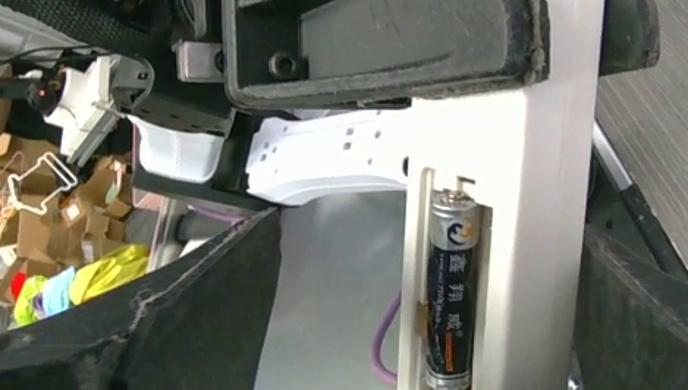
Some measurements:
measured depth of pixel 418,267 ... 13.6 cm
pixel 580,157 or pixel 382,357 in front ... pixel 580,157
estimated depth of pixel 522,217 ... 11.1 cm
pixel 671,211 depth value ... 38.3 cm
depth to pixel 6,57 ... 62.1 cm
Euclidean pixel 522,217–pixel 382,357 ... 45.7 cm
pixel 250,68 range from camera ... 15.3 cm
